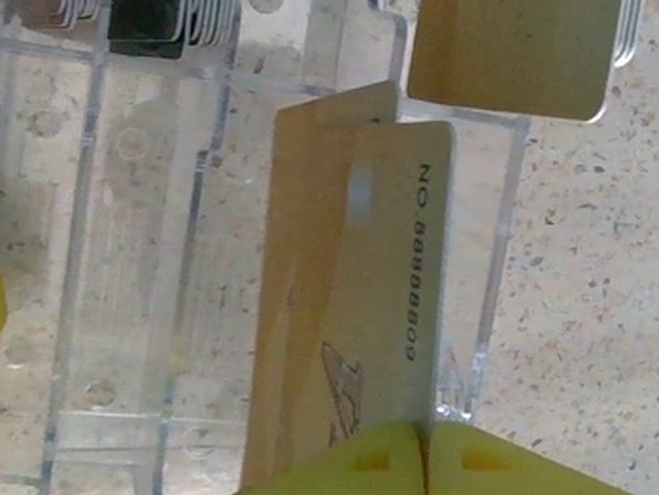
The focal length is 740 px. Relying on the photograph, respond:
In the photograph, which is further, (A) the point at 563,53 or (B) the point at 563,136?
(B) the point at 563,136

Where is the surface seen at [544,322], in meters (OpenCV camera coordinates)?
(0.067, 0.023, 0.228)

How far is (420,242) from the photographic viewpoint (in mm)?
90

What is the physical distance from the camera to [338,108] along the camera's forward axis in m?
0.121

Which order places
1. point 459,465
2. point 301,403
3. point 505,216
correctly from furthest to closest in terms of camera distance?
1. point 505,216
2. point 301,403
3. point 459,465

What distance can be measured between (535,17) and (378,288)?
1.76 inches

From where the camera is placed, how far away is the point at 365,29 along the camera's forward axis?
0.666 feet

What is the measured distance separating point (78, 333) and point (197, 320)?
3.1 cm

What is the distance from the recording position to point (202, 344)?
8.48 inches

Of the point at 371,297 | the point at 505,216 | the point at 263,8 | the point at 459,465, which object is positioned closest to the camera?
the point at 459,465

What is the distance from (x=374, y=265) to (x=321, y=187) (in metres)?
0.026

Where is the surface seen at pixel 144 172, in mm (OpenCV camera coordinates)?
(-49, -20, 204)

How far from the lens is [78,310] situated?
0.686 ft

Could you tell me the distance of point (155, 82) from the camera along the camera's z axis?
19.9 cm

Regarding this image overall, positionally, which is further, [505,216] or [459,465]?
[505,216]

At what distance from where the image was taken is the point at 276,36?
7.90 inches

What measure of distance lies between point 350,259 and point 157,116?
0.357 feet

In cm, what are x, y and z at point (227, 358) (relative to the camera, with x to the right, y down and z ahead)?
(-2.8, 3.1, 21.7)

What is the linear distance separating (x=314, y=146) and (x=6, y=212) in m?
0.108

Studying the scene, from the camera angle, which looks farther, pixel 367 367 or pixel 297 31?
pixel 297 31

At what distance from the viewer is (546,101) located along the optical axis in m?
0.099

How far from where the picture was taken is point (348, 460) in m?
0.082
